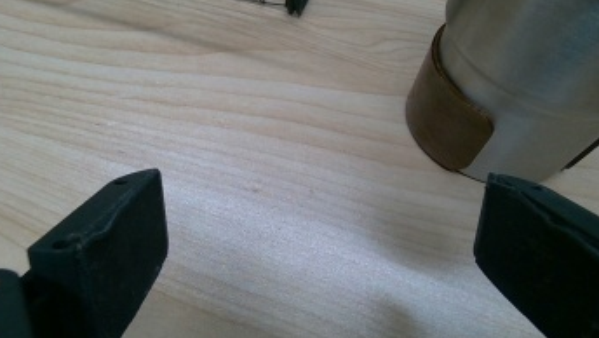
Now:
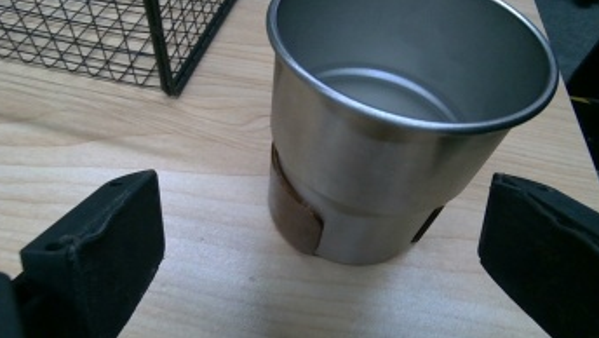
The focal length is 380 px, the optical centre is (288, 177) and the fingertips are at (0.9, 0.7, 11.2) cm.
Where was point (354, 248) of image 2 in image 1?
[507, 163]
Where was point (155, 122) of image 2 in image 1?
[281, 38]
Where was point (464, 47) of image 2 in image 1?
out of view
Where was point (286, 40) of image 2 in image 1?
out of view
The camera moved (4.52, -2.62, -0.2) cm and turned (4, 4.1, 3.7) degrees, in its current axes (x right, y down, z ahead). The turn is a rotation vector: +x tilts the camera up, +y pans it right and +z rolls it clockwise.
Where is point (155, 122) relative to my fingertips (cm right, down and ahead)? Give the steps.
Same point in image 1: (281, 38)
Lens distortion: small
Corrected for the turn = (281, 38) rotated by (-4, -4.1, -3.7) degrees = (246, 68)
Disparity in x = 246 − 155 = 91 px
Pixels from centre = 246 − 288 = -42 px
Depth = (focal length × move right − pixels from centre × move ahead) ÷ disparity = (380 × 4.52 − (-42) × (-0.2)) ÷ 91 = (1717.6 − 8.4) ÷ 91 = 1709.2 ÷ 91 = 18.8 cm
Right of the camera = (x − centre x) × depth ÷ focal length = (155 − 288) × 18.8 ÷ 380 = -6.6 cm
Down from the camera = (y − centre y) × depth ÷ focal length = (122 − 177) × 18.8 ÷ 380 = -2.7 cm
From the fingertips = (right, down, depth) − fingertips = (-6.6, -2.7, 18.8) − (0.9, 0.7, 11.2) = (-7.5, -3.4, 7.6) cm
Between the fingers? no
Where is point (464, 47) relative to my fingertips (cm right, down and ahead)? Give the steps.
Same point in image 1: out of view, so can't triangulate
Depth by eye ≈ 13.0 cm
Right of the camera = (x − centre x) × depth ÷ focal length = (464 − 288) × 13.0 ÷ 380 = 6.0 cm
Down from the camera = (y − centre y) × depth ÷ focal length = (47 − 177) × 13.0 ÷ 380 = -4.4 cm
From the fingertips = (right, down, depth) − fingertips = (6.0, -4.4, 13.0) − (0.9, 0.7, 11.2) = (5.1, -5.1, 1.8) cm
Between the fingers? no
